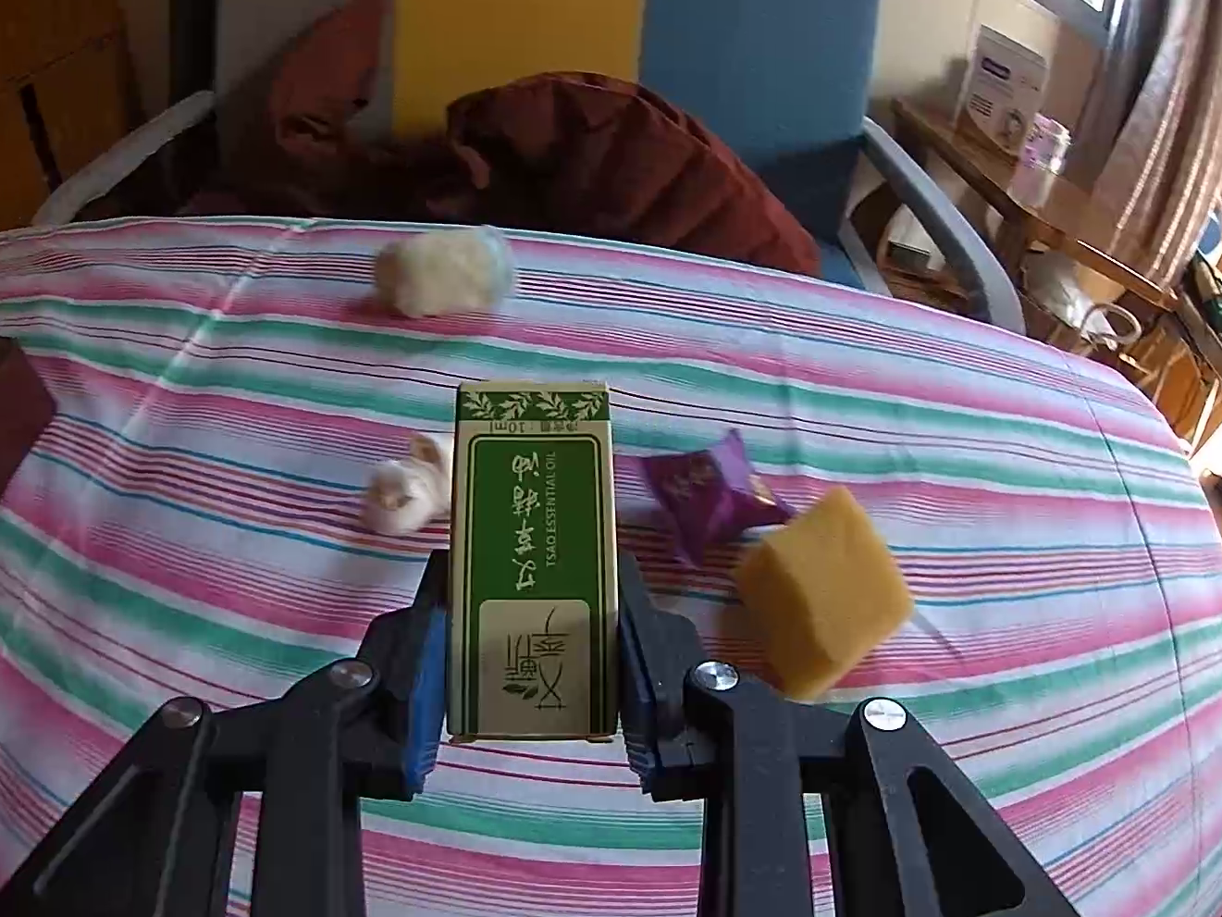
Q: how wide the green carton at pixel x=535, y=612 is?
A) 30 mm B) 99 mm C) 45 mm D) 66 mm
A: A)
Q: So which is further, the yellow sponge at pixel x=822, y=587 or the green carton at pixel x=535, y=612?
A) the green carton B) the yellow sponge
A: B)
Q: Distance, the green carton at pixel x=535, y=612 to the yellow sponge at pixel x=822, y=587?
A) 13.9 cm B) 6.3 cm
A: A)
